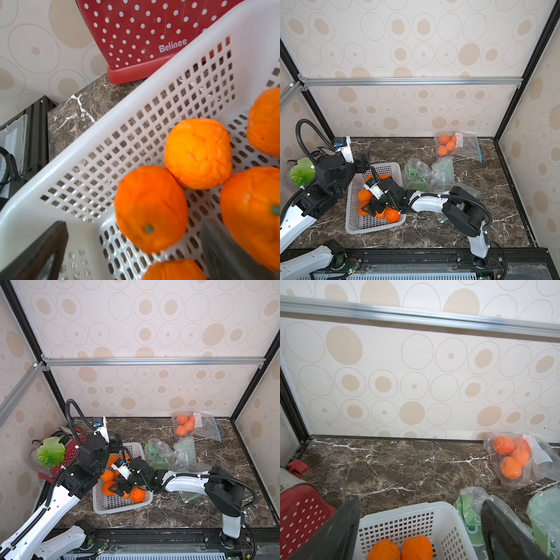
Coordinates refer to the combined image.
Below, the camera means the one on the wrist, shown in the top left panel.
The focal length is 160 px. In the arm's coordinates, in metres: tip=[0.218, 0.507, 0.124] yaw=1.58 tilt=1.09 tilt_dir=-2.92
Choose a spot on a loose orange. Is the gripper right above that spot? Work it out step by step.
Loose orange: at (149, 208)
Where the gripper would land: (149, 233)
Gap right in the image ≈ 0.002 m
Gap up in the image ≈ 0.015 m
Image right, in the arm's axes = (cos(yaw), sin(yaw)) = (cos(1.58), sin(1.58)) = (-0.009, 1.000)
Image up, in the arm's axes = (-sin(yaw), cos(yaw)) = (-1.000, -0.009)
Move = gap right × image right + gap up × image up = 0.002 × (-0.009, 1.000) + 0.015 × (-1.000, -0.009) = (-0.015, 0.002) m
Target = tip + move = (0.218, 0.507) + (-0.015, 0.002) = (0.203, 0.509) m
Distance to move = √((-0.015)² + 0.002²) = 0.015 m
Lined up (within 0.02 m)? 0.015 < 0.02, so yes
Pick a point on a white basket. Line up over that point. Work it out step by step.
White basket: at (78, 145)
Where the gripper would land: (149, 233)
Gap right in the image ≈ -0.054 m
Gap up in the image ≈ 0.065 m
Image right, in the arm's axes = (cos(yaw), sin(yaw)) = (cos(1.58), sin(1.58)) = (-0.009, 1.000)
Image up, in the arm's axes = (-sin(yaw), cos(yaw)) = (-1.000, -0.009)
Move = gap right × image right + gap up × image up = -0.054 × (-0.009, 1.000) + 0.065 × (-1.000, -0.009) = (-0.065, -0.055) m
Target = tip + move = (0.218, 0.507) + (-0.065, -0.055) = (0.153, 0.452) m
Distance to move = √((-0.065)² + (-0.055)²) = 0.085 m
Lined up to begin with (within 0.02 m)? 0.085 ≥ 0.02, so no
